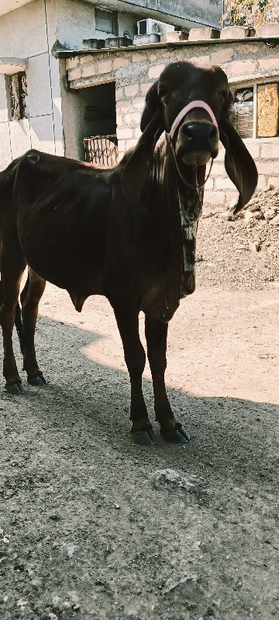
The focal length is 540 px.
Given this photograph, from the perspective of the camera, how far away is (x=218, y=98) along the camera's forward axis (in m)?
2.42

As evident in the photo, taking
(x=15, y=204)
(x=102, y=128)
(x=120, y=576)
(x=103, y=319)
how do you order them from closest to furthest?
1. (x=120, y=576)
2. (x=15, y=204)
3. (x=103, y=319)
4. (x=102, y=128)

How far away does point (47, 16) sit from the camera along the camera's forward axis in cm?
1275

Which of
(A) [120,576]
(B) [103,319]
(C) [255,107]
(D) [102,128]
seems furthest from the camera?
(D) [102,128]

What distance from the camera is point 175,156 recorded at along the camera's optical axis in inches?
97.5

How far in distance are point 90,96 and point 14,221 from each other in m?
10.3

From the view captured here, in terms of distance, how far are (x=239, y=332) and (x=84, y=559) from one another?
11.6ft

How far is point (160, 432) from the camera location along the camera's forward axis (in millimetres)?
3156

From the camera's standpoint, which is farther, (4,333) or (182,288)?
(4,333)

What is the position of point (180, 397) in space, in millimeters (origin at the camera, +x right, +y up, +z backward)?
(285, -611, -3797)

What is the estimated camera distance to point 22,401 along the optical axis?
11.9ft

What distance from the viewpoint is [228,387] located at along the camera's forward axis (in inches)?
156

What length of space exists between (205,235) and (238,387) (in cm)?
504

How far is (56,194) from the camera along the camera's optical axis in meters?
3.36

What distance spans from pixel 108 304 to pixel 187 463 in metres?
3.80

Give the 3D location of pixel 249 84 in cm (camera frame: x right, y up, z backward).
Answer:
(183, 376, -903)

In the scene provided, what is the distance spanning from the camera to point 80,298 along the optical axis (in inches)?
133

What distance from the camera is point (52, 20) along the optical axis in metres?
12.7

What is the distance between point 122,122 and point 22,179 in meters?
8.06

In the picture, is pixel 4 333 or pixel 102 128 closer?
pixel 4 333

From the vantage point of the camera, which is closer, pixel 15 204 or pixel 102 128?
pixel 15 204

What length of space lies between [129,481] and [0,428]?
971 millimetres

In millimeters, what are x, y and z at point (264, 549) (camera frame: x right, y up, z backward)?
(496, -948, -2150)
